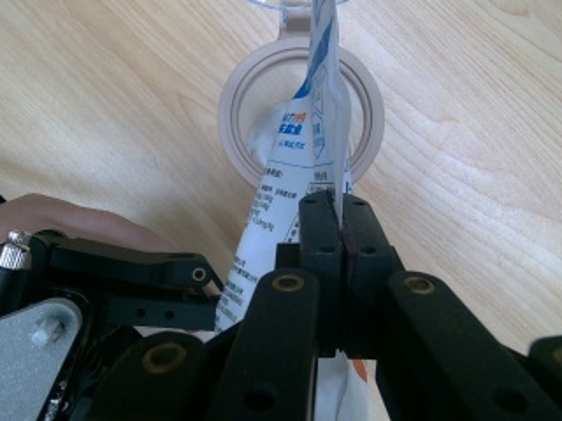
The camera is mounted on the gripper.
Query: What distance is there between the spot at pixel x=457, y=192 and the spot at pixel x=51, y=114?
[A] 49.1 centimeters [B] 81.7 centimeters [C] 17.8 centimeters [D] 29.6 centimeters
Result: D
Query: depth from camera for the spot at pixel x=216, y=99
[A] 61.0 centimeters [B] 27.5 centimeters [C] 41.0 centimeters [D] 18.5 centimeters
Result: B
Query: how far away is the spot at pixel x=81, y=371 from the camera in this shot
[A] 13.1 centimeters [B] 26.6 centimeters [C] 3.2 centimeters [D] 6.4 centimeters
Result: A
Query: Tell me how far into the scene the spot at pixel x=457, y=192 sits, measured from the camera.
[A] 48.4 centimeters [B] 158.3 centimeters [C] 26.8 centimeters [D] 87.6 centimeters
Result: C
